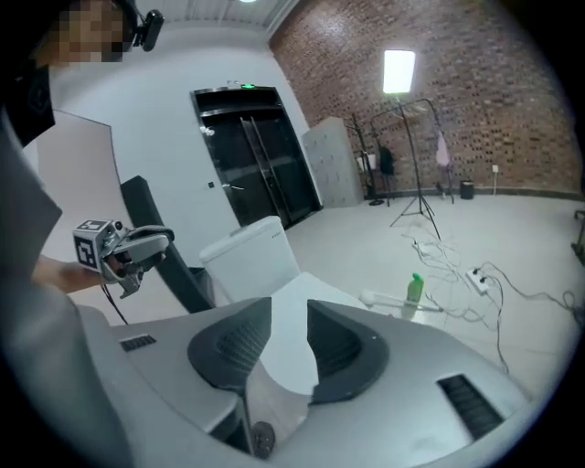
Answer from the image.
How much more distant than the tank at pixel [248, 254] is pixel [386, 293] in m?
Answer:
Close to 0.21 m.
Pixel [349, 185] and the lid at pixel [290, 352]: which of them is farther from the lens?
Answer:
Pixel [349, 185], it's more distant.
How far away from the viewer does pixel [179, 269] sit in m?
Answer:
It's 0.78 m away.
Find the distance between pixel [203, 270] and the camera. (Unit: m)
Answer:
Roughly 2.01 m from the viewpoint.
